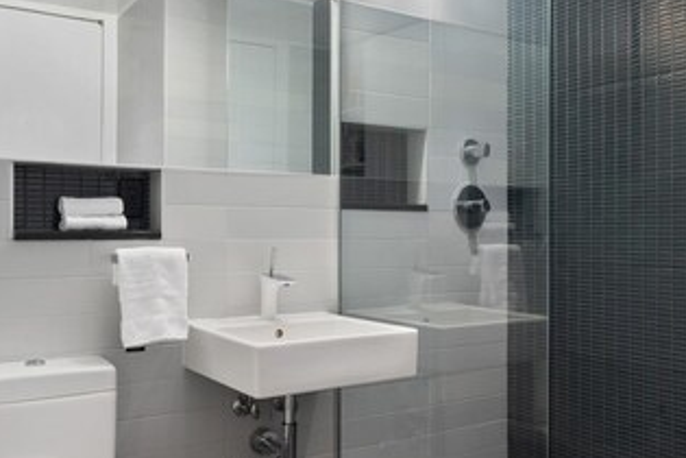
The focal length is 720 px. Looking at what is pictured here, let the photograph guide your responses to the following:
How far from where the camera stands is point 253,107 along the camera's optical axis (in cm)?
250

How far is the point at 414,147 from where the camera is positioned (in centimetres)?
242

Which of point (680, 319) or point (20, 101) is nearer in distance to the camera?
point (20, 101)

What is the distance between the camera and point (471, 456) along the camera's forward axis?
225cm

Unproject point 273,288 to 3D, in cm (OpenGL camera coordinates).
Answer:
(-23, -20, -235)

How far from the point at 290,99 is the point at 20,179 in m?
0.98

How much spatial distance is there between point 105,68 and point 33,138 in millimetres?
315

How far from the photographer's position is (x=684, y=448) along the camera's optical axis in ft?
8.25

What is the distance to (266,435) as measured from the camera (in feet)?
7.86

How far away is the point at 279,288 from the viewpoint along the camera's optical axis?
2.40 meters

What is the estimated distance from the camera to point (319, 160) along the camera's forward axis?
8.55ft

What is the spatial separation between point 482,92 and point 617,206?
0.85 m

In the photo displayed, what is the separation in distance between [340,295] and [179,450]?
78cm

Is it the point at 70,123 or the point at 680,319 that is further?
the point at 680,319

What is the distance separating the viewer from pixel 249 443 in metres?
2.40

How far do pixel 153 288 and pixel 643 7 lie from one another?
78.5 inches

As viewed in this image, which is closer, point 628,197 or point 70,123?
point 70,123

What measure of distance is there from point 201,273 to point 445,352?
83 centimetres

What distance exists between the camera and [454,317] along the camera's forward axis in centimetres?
228

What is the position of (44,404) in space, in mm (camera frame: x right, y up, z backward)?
(-793, -466, -1874)

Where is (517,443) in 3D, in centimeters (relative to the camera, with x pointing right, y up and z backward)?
(52, -64, -215)
